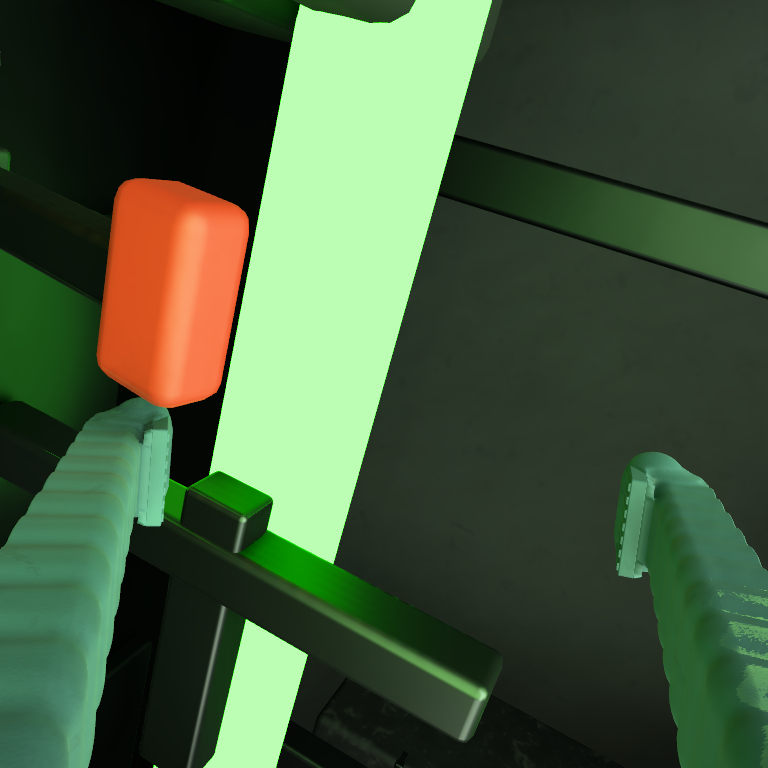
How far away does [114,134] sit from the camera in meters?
0.463

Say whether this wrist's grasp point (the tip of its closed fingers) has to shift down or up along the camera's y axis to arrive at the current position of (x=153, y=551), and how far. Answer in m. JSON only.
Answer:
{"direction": "down", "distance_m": 0.051}

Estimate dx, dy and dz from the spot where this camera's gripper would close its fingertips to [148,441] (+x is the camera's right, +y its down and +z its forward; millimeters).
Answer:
(-92, -20, -44)

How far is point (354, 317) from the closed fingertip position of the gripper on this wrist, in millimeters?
119

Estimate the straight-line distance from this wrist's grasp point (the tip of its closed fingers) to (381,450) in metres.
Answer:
1.894

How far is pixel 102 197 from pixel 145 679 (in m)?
0.538

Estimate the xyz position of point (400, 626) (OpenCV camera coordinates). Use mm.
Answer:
(8, 119, 337)

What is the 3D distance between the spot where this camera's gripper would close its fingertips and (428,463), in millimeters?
1845

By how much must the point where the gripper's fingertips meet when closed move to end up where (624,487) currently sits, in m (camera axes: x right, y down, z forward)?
(0.096, 0.002, -0.015)

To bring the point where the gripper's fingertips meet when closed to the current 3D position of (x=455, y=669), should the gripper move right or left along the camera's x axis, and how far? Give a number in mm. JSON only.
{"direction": "right", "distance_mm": 29}

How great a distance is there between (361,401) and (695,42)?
1592mm

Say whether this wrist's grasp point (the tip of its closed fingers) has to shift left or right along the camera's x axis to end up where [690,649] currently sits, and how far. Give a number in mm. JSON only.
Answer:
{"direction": "right", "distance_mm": 59}

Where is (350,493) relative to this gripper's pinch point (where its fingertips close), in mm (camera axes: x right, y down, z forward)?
(-27, 33, 161)

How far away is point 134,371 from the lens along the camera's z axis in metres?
0.225

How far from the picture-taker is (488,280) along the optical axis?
191.5 centimetres

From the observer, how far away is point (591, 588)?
200.7 cm

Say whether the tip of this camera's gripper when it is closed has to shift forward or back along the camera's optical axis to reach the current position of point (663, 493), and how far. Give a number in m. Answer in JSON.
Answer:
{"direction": "back", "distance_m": 0.042}

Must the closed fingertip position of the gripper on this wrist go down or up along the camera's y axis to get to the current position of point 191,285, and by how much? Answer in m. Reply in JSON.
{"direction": "up", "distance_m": 0.071}

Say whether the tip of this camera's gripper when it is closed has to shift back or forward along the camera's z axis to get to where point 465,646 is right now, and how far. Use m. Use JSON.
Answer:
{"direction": "forward", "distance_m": 0.036}

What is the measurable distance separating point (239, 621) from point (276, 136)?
0.901ft
